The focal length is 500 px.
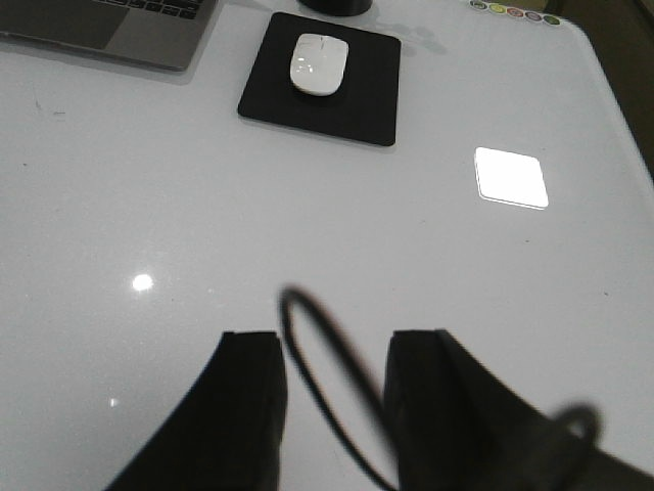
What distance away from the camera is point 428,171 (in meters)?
0.501

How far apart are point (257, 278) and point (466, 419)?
0.320 meters

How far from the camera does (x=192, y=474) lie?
2.73 inches

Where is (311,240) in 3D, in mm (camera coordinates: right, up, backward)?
(-11, -6, -424)

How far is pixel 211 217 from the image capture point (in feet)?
1.387

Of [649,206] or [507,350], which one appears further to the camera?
[649,206]

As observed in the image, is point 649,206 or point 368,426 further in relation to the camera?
point 649,206

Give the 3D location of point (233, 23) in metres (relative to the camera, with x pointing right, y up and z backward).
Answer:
(-0.108, 0.252, -0.606)

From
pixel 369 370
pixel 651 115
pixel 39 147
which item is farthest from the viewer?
pixel 651 115

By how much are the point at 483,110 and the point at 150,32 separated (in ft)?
1.247

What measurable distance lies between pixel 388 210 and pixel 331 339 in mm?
144

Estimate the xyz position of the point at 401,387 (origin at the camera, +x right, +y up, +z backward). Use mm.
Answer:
(14, -28, -92)

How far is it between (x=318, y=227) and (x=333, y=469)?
193 mm

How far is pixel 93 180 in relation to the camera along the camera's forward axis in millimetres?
426

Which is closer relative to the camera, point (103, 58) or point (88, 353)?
point (88, 353)

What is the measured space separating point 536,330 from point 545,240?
0.100 m

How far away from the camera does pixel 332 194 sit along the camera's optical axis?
1.511 feet

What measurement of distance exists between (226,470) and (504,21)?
772mm

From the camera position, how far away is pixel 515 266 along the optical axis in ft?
1.454

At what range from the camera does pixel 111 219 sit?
0.405 metres

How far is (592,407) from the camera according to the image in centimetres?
37.1

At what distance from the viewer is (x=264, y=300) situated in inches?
15.05

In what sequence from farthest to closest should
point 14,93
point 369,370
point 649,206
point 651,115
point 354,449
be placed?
point 651,115 > point 649,206 > point 14,93 > point 369,370 > point 354,449
